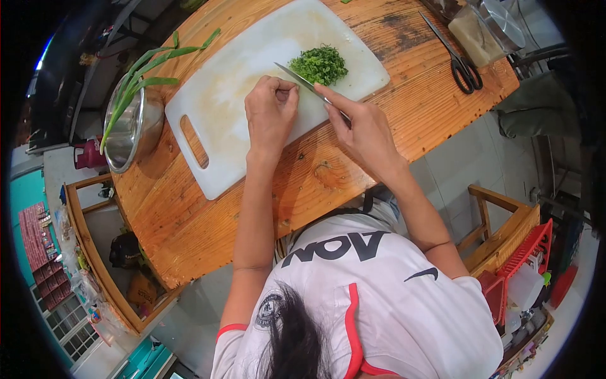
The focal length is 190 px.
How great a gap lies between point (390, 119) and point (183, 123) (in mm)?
393

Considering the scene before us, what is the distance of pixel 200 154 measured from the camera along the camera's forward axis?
33.7 centimetres

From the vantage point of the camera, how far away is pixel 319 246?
259 mm

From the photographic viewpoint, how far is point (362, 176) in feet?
1.00

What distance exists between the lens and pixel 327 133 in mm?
301

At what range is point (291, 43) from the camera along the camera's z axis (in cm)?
26.2

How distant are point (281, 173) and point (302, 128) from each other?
82mm

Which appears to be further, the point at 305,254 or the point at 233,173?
the point at 233,173

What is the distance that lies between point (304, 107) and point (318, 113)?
0.078 feet

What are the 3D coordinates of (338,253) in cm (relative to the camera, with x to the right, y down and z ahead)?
(4.0, 8.0, 23.6)

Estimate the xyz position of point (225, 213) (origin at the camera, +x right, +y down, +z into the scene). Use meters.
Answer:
(-0.158, 0.045, 0.354)

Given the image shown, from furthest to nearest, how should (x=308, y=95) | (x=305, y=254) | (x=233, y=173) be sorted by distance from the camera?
(x=233, y=173)
(x=308, y=95)
(x=305, y=254)

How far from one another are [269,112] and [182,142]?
228 mm

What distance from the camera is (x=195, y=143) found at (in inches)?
13.04

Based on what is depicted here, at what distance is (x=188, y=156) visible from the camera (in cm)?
32.8

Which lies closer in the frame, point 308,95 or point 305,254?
point 305,254

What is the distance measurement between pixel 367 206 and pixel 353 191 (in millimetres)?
92

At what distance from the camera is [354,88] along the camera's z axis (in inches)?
10.46

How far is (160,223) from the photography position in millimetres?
386

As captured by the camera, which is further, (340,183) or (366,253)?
(340,183)

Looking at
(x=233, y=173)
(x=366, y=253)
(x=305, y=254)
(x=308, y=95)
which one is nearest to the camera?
(x=366, y=253)

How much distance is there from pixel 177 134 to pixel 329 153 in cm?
30.8

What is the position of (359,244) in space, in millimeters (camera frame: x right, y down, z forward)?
(68, 69, 237)
